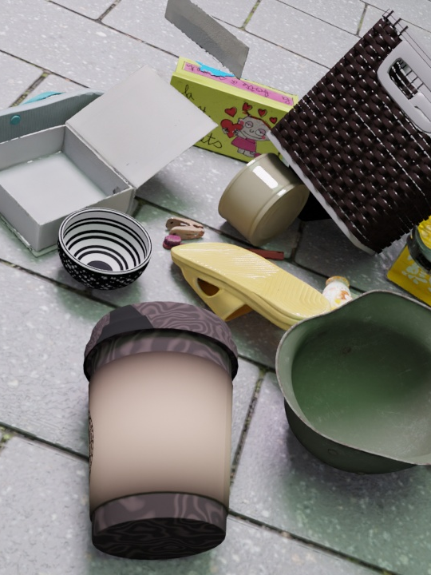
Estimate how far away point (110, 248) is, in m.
0.934
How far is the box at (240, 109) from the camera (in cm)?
125.3
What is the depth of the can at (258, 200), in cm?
112.0
